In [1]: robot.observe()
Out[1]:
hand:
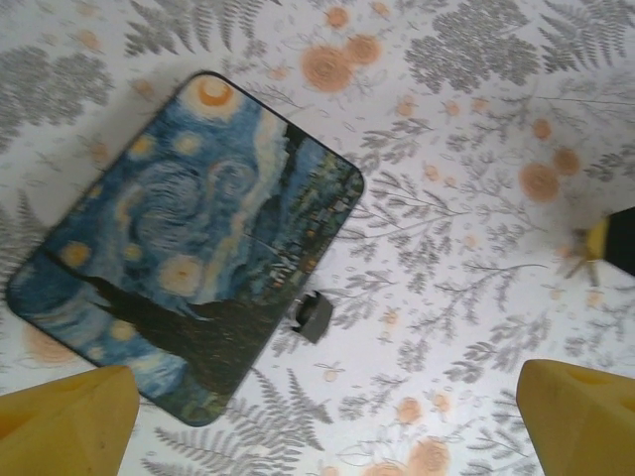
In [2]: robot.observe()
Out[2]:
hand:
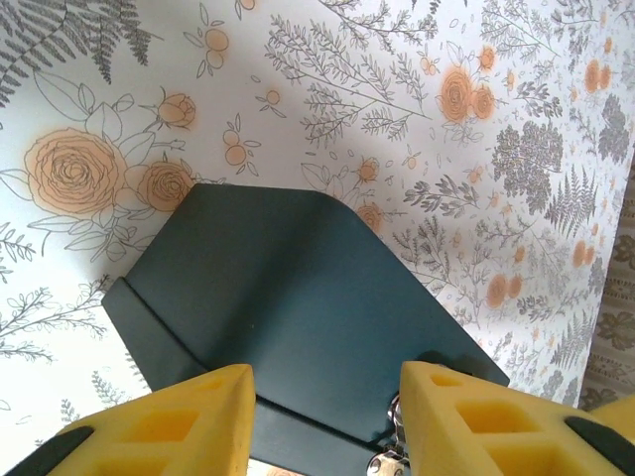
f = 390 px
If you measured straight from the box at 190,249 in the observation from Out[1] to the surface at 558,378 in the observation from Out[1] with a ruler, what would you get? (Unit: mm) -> 181
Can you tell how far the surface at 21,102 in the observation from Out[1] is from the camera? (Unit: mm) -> 286
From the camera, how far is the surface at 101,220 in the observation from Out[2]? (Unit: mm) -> 189
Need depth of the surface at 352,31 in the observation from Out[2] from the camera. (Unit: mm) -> 258
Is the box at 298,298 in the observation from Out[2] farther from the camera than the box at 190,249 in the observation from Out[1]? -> No
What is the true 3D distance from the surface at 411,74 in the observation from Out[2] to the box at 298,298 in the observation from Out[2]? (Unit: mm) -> 247
